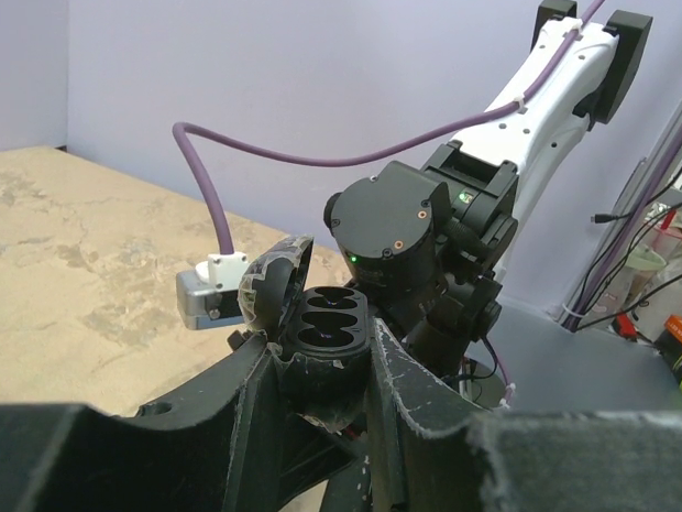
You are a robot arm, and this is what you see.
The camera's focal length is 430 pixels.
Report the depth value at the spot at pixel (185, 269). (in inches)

Its depth is about 23.2 in.

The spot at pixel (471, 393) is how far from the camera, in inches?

Roughly 20.3 in from the viewpoint.

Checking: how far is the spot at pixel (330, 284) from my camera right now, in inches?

That's 26.3 in.

